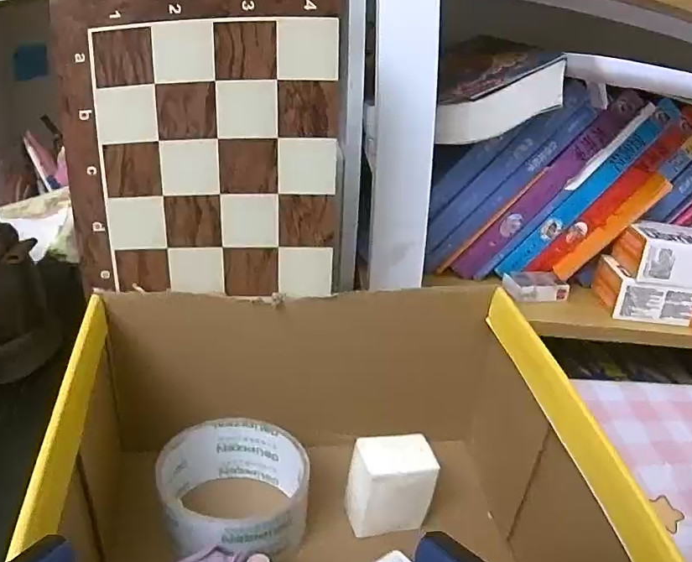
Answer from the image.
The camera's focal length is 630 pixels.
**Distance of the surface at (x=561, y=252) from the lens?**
55.9cm

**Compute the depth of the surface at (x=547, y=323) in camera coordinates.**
51.1cm

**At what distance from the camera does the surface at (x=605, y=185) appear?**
53.4cm

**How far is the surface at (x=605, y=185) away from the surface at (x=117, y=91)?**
42.1cm

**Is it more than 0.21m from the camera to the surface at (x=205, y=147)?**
yes

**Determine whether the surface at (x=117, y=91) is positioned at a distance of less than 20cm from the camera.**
no

